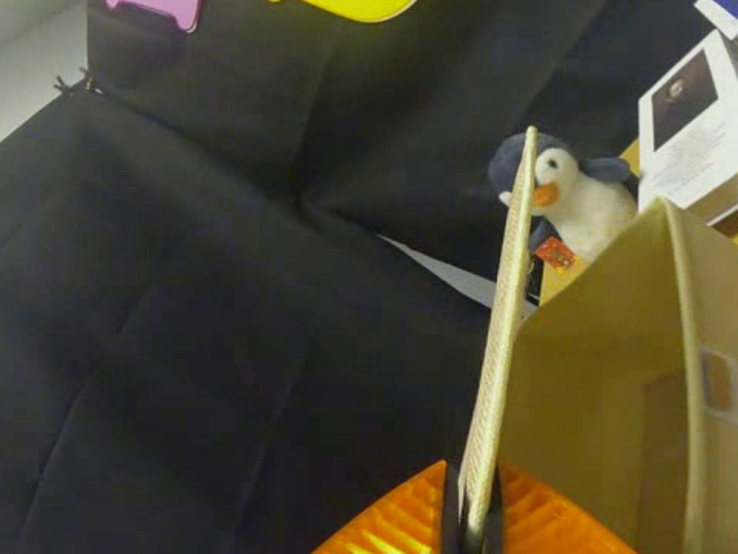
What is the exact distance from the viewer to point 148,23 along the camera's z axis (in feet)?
3.235

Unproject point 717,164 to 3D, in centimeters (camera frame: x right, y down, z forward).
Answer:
(30.4, -11.6, 36.0)

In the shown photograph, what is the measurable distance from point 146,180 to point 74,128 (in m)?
0.329

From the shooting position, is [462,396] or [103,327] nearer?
[103,327]

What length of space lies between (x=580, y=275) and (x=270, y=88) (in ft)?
2.977

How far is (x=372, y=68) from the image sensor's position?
885 millimetres

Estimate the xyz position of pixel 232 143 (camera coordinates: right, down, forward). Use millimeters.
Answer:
(-353, -375, 1196)

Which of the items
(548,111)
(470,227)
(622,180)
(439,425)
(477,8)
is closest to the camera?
(622,180)

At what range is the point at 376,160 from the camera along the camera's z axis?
1065 mm

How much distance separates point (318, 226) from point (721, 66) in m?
0.921

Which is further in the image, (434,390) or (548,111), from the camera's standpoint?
(434,390)

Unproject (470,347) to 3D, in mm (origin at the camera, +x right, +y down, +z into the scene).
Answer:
(220, 180, 1084)

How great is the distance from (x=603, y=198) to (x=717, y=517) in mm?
468

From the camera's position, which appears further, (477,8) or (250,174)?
(250,174)

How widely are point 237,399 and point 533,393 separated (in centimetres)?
64.3

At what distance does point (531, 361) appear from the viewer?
402 millimetres

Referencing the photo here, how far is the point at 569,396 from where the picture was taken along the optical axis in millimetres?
391

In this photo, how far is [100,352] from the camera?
84.3cm

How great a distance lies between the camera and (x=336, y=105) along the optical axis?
3.247 feet

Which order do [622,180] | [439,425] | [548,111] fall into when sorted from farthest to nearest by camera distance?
[439,425], [548,111], [622,180]

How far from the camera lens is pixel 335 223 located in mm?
1187

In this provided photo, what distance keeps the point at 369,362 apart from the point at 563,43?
0.774 metres

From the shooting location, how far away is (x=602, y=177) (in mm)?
523
